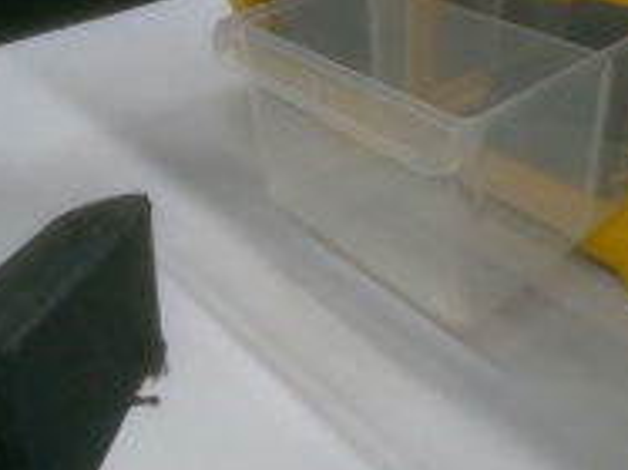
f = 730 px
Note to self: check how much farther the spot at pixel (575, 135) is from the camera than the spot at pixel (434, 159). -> roughly 3.5 cm
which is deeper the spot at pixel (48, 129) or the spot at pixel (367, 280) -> the spot at pixel (48, 129)
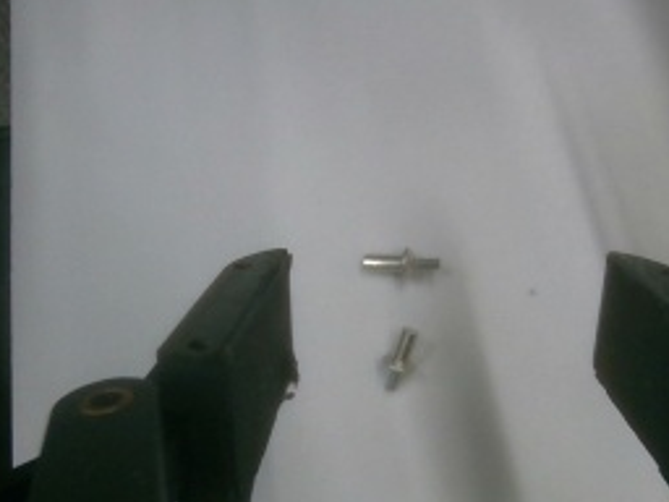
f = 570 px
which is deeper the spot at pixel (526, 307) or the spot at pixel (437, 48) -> the spot at pixel (437, 48)
